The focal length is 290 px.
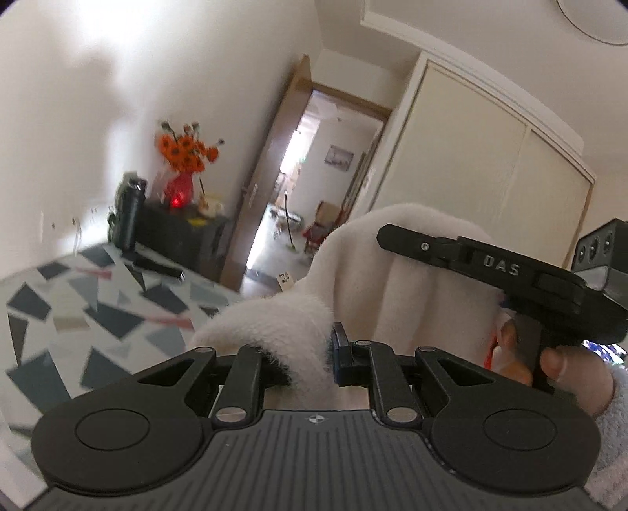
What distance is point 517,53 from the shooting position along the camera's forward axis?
137.9 centimetres

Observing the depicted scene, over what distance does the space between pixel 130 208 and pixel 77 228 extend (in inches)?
8.31

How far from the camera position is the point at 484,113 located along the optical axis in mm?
1875

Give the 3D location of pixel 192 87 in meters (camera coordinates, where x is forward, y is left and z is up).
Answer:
(0.978, 0.508, 0.700)

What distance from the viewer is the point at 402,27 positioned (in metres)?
1.715

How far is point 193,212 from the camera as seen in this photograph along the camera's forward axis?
42.65 inches

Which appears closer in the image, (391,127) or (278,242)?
(391,127)

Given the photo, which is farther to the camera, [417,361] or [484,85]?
[484,85]

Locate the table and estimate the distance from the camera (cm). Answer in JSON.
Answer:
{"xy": [78, 314], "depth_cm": 49.5}

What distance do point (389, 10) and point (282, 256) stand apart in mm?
3028

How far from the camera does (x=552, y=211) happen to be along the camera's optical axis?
194.9 centimetres

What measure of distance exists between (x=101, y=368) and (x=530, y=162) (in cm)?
285.9

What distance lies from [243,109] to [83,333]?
1504mm

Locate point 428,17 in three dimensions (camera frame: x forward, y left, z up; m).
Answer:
(1.489, -0.824, 1.769)

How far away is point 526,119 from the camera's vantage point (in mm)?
1826

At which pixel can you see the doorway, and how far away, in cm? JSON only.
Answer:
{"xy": [314, 188], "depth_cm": 347.1}

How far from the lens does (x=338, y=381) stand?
0.318 ft

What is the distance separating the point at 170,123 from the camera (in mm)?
949

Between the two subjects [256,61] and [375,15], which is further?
[375,15]
